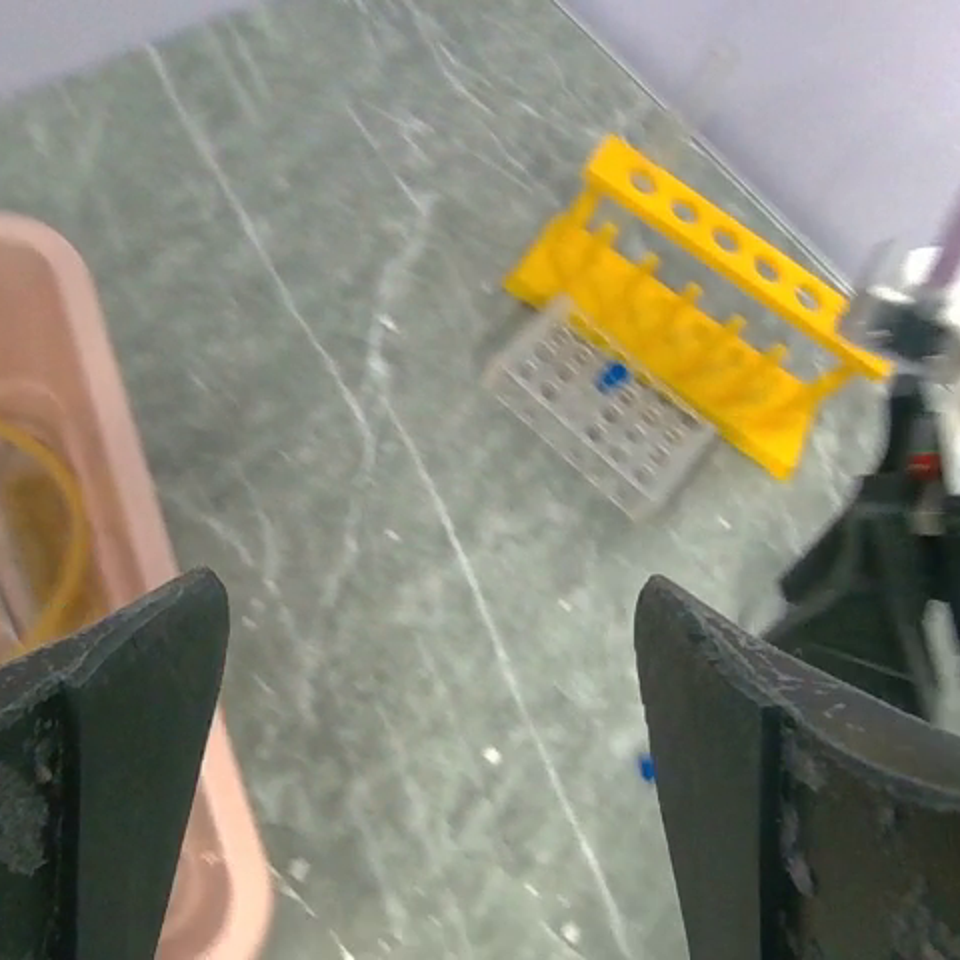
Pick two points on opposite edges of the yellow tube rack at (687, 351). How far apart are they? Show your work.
Physical size ~ 21.7 cm
Opposite edges: (562, 213), (826, 397)
Apparent size = sqrt((826 - 562)**2 + (397 - 213)**2) = 322 px
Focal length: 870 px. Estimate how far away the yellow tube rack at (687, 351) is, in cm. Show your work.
Depth = focal length * physical size / apparent size = 870 * 21.7 / 322 = 58.6 cm
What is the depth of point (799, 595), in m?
0.394
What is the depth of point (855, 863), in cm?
6.6
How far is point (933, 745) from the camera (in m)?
0.077
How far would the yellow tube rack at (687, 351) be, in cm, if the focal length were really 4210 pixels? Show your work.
Depth = focal length * physical size / apparent size = 4210 * 21.7 / 322 = 283.7 cm
